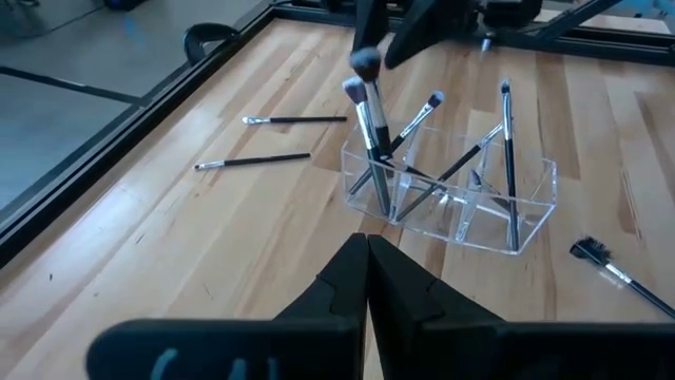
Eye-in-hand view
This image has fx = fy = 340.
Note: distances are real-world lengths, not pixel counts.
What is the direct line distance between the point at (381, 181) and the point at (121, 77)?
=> 93.5in
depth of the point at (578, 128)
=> 17.5in
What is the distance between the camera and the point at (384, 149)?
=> 12.9in
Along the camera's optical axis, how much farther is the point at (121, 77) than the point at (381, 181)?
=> 69.9in
